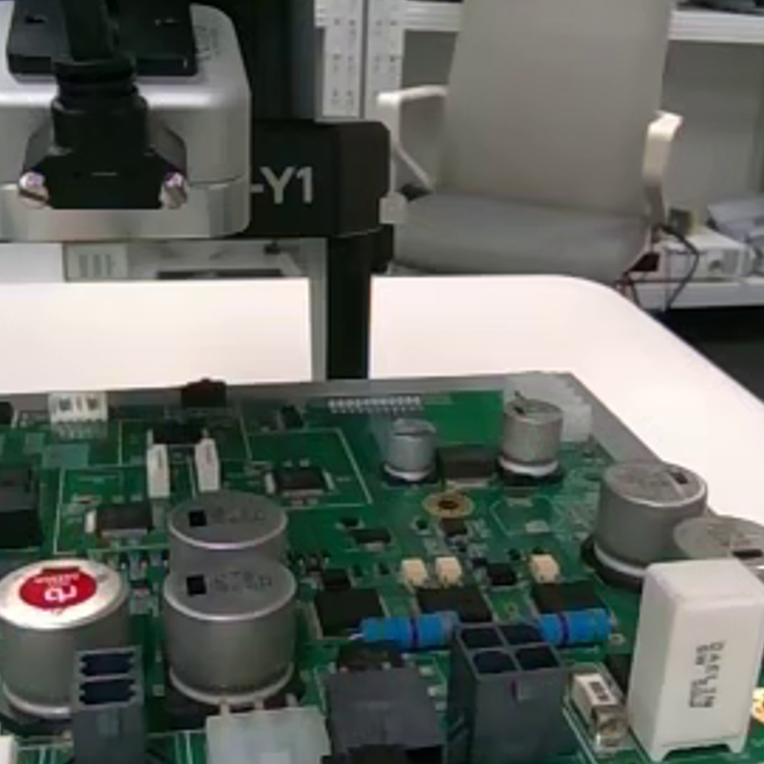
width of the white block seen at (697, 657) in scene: 16 millimeters
